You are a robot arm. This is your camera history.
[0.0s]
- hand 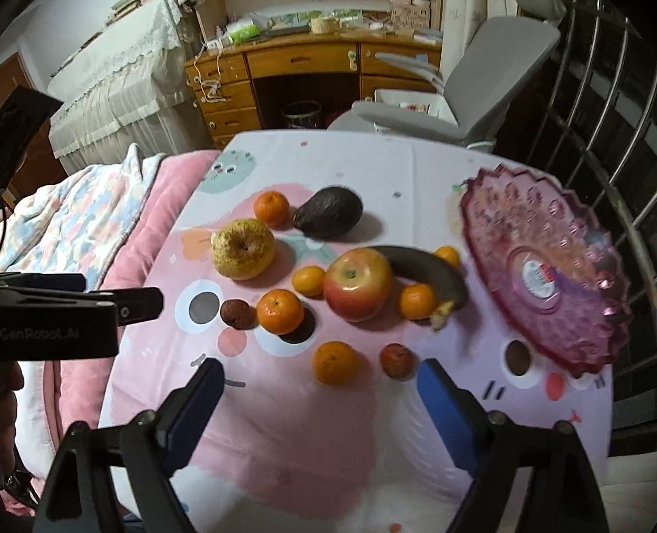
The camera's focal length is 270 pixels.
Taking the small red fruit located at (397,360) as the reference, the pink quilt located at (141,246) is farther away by 31.0 centimeters.
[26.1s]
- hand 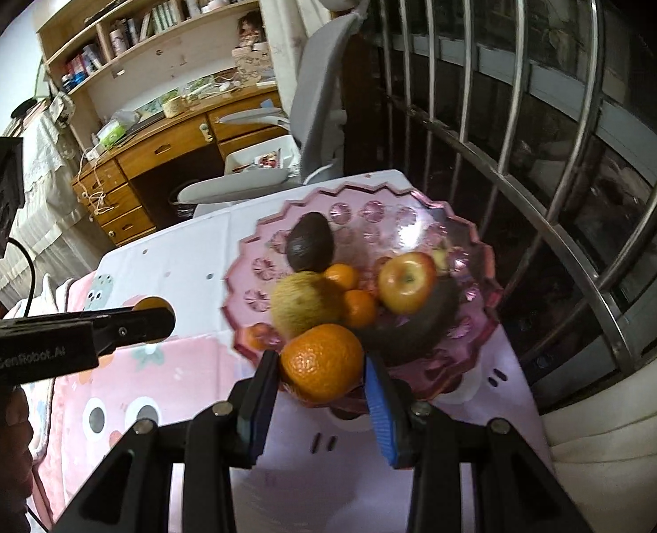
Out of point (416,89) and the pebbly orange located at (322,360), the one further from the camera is point (416,89).
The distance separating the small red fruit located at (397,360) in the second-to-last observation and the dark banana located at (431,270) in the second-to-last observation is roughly 8.8 centimeters.
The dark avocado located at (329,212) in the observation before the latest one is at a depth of 28.7 centimeters.
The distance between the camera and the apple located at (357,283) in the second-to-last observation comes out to 23.0 centimeters.
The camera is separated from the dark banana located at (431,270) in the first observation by 24.0 centimeters.
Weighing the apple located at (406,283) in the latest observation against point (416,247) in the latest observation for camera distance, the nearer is the apple located at (406,283) in the latest observation.
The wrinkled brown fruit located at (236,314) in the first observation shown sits 25.9 centimeters from the camera.
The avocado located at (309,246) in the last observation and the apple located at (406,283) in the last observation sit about 10.6 centimeters from each other.
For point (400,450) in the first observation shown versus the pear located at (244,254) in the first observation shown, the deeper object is the pear located at (244,254) in the first observation shown.
